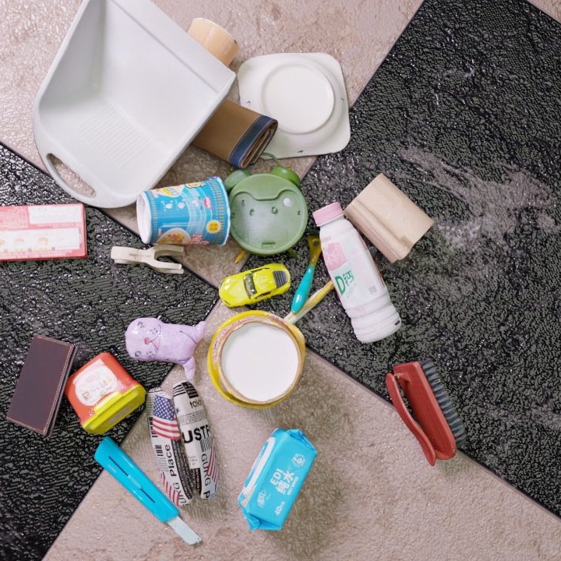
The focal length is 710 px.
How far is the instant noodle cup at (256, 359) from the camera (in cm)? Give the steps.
Edge pixels: (206, 360), (304, 360)
Real span parallel to the image plane: about 13.1 cm
Span in pixels = 304 - 206 = 98 px
Distance from the camera = focal length * real span / span in pixels = 710 * 13.1 / 98 = 94.9 cm
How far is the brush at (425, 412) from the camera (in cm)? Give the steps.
Edge pixels: (403, 363), (449, 459)
Real span parallel to the image plane: about 14.9 cm
Span in pixels = sqrt((449 - 403)^2 + (459 - 363)^2) = 106 px
Distance from the camera = focal length * real span / span in pixels = 710 * 14.9 / 106 = 99.8 cm
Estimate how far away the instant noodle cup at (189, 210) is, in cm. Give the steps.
Edge pixels: (136, 211), (230, 210)
Real span parallel to the image plane: about 12.8 cm
Span in pixels = sqrt((230 - 136)^2 + (211 - 210)^2) = 94 px
Distance from the camera = focal length * real span / span in pixels = 710 * 12.8 / 94 = 96.7 cm
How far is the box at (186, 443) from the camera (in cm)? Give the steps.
Edge pixels: (159, 387), (185, 504)
Real span parallel to the image plane: about 16.2 cm
Span in pixels = sqrt((185 - 159)^2 + (504 - 387)^2) = 120 px
Distance from the camera = focal length * real span / span in pixels = 710 * 16.2 / 120 = 95.8 cm
